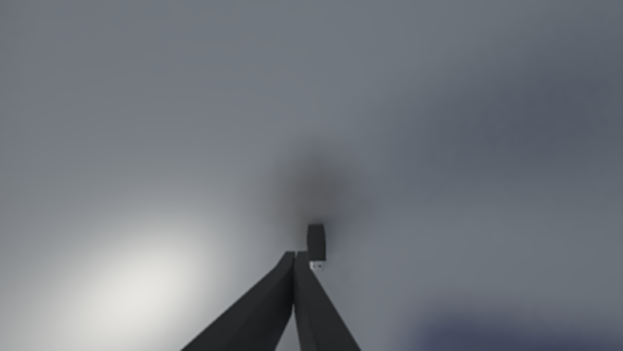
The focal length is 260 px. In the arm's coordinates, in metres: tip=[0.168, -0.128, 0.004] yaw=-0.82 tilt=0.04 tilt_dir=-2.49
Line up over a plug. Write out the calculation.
Plug: pixel (316, 247)
Where the gripper would land: (300, 251)
Error right in the image ≈ 0.010 m
Error up in the image ≈ 0.005 m
Image right, in the arm's axes = (cos(yaw), sin(yaw)) = (cos(-0.82), sin(-0.82)) = (0.682, -0.731)
Image up, in the arm's axes = (-sin(yaw), cos(yaw)) = (0.731, 0.682)
Move = error right × image right + error up × image up = 0.010 × (0.682, -0.731) + 0.005 × (0.731, 0.682) = (0.010, -0.004) m
New position = tip + move = (0.168, -0.128) + (0.010, -0.004) = (0.178, -0.132) m
Length of the move = √(0.010² + (-0.004)²) = 0.011 m
Lined up before moving (within 0.02 m)? 0.011 < 0.02, so yes
